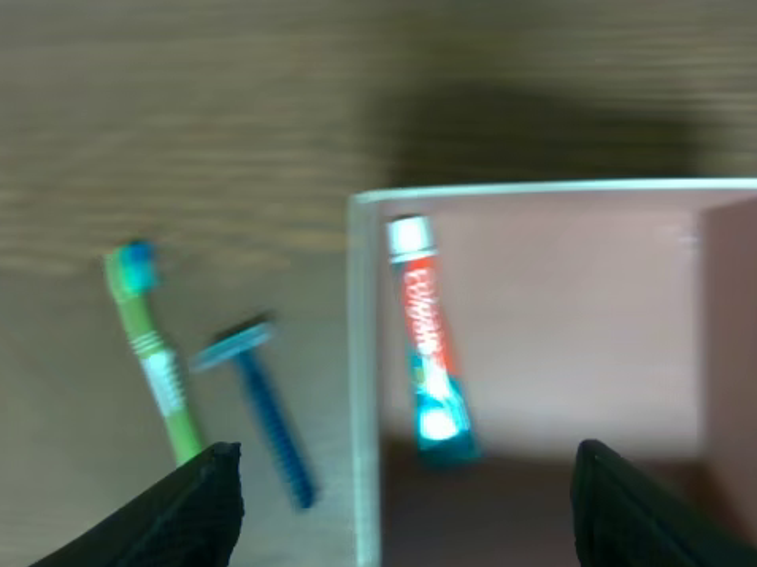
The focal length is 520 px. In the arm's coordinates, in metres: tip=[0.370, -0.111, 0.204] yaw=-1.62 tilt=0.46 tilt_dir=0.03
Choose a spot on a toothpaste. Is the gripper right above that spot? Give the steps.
Toothpaste: pixel (446, 442)
Spot straight below the gripper: (407, 345)
Offset right in the image ≈ 0.025 m
Offset up in the image ≈ -0.058 m
Image right, in the arm's axes = (cos(yaw), sin(yaw)) = (cos(-1.62), sin(-1.62)) = (-0.049, -0.999)
Image up, in the arm's axes = (-sin(yaw), cos(yaw)) = (0.999, -0.049)
Move = offset right × image right + offset up × image up = 0.025 × (-0.049, -0.999) + (-0.058) × (0.999, -0.049) = (-0.059, -0.022) m
New position = tip + move = (0.370, -0.111) + (-0.059, -0.022) = (0.311, -0.133) m
Distance to move = √((-0.059)² + (-0.022)²) = 0.063 m
Lined up (within 0.02 m)? 0.063 ≥ 0.02, so no
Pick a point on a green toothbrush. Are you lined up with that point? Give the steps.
Green toothbrush: pixel (129, 261)
Spot straight below the gripper: (407, 345)
Offset right in the image ≈ -0.173 m
Offset up in the image ≈ 0.049 m
Image right, in the arm's axes = (cos(yaw), sin(yaw)) = (cos(-1.62), sin(-1.62)) = (-0.049, -0.999)
Image up, in the arm's axes = (-sin(yaw), cos(yaw)) = (0.999, -0.049)
Move = offset right × image right + offset up × image up = -0.173 × (-0.049, -0.999) + 0.049 × (0.999, -0.049) = (0.057, 0.170) m
New position = tip + move = (0.370, -0.111) + (0.057, 0.170) = (0.427, 0.059) m
Distance to move = √(0.057² + 0.170²) = 0.179 m
Lined up (within 0.02 m)? 0.179 ≥ 0.02, so no
